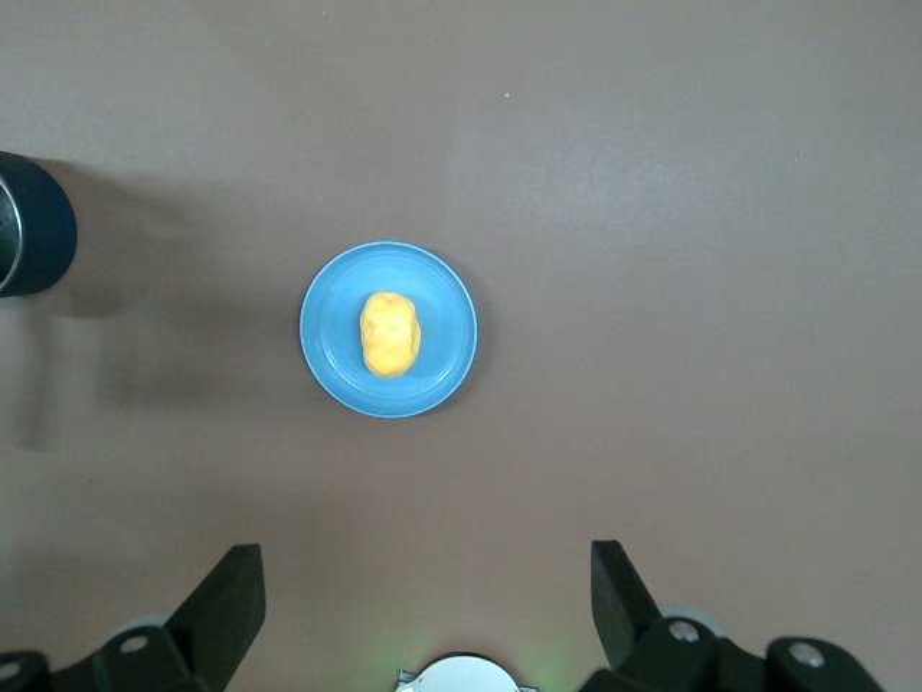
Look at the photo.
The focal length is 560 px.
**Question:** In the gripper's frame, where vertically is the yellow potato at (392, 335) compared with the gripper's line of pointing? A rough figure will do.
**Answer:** up: 1 in

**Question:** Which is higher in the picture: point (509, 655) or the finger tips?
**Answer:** the finger tips

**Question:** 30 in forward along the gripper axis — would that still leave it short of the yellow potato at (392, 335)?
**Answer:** no

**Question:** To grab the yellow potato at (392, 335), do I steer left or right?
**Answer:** left

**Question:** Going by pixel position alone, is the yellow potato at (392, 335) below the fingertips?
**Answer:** no

